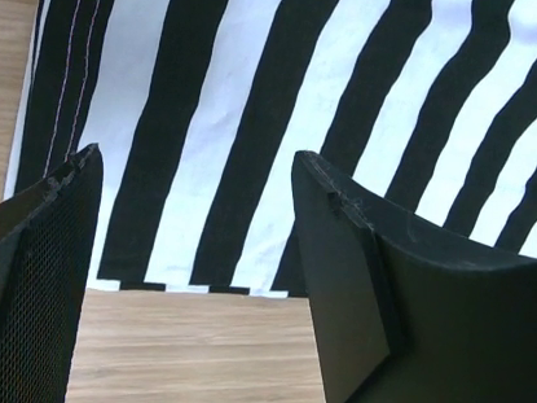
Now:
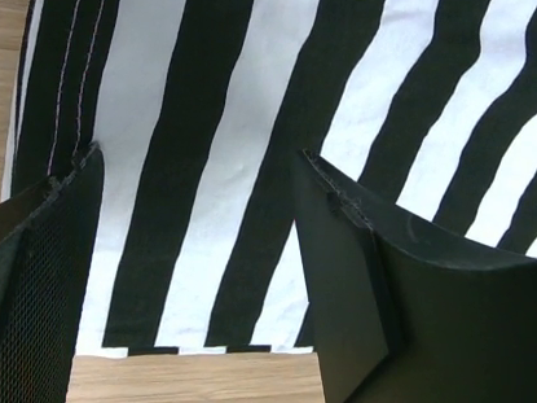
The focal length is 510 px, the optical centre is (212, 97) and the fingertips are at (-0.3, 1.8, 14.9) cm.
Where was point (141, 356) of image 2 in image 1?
[131, 291]
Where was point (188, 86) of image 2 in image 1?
[181, 36]
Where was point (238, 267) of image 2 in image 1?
[221, 209]
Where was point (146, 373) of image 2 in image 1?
[149, 315]
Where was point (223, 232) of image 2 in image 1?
[208, 174]
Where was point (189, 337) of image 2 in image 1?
[176, 274]
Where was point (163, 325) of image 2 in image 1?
[152, 261]
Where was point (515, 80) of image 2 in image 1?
[463, 45]
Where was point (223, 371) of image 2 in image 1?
[219, 316]
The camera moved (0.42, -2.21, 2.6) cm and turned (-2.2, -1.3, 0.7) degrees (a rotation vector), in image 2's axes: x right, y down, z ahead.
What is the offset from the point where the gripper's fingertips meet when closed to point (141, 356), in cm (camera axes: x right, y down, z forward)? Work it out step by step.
In image 1: (131, 291)
Lens distortion: small
Corrected for the turn = (131, 291) rotated by (2.2, 1.3, -0.7) degrees = (146, 269)
Parallax in y = 269 - 356 = -87 px
Pixels from centre = 269 - 97 = 172 px
Depth = (focal length × move down - pixels from centre × move ahead) / parallax = (510 × (-2.21) - 172 × 2.6) / (-87) = (-1127.1 - 447.2) / (-87) = -1574.3 / (-87) = 18.1 cm
Right of the camera = (x - centre x) × depth / focal length = (141 - 212) × 18.1 / 510 = -2.5 cm
Down from the camera = (y - centre y) × depth / focal length = (356 - 97) × 18.1 / 510 = 9.2 cm
Offset = (right, down, depth) - fingertips = (-2.5, 9.2, 18.1) - (-0.3, 1.8, 14.9) = (-2.2, 7.4, 3.2) cm
Between the fingers? no
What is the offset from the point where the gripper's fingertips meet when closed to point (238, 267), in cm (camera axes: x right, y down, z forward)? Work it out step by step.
In image 1: (221, 209)
Lens distortion: small
Corrected for the turn = (221, 209) rotated by (2.2, 1.3, -0.7) degrees = (234, 189)
Parallax in y = 189 - 267 = -78 px
Pixels from centre = 189 - 97 = 92 px
Depth = (focal length × move down - pixels from centre × move ahead) / parallax = (510 × (-2.21) - 92 × 2.6) / (-78) = (-1127.1 - 239.2) / (-78) = -1366.3 / (-78) = 17.5 cm
Right of the camera = (x - centre x) × depth / focal length = (238 - 212) × 17.5 / 510 = 0.9 cm
Down from the camera = (y - centre y) × depth / focal length = (267 - 97) × 17.5 / 510 = 5.8 cm
Offset = (right, down, depth) - fingertips = (0.9, 5.8, 17.5) - (-0.3, 1.8, 14.9) = (1.2, 4.0, 2.6) cm
Between the fingers? no
